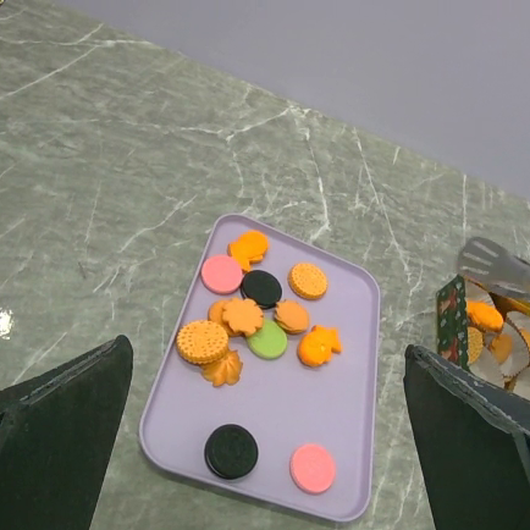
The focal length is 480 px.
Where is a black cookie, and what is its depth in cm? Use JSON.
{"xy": [228, 451], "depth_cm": 40.7}
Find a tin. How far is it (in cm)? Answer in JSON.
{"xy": [507, 348], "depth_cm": 62.1}
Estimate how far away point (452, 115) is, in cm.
80.2
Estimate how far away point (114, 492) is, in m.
0.367
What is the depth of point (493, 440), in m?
0.086
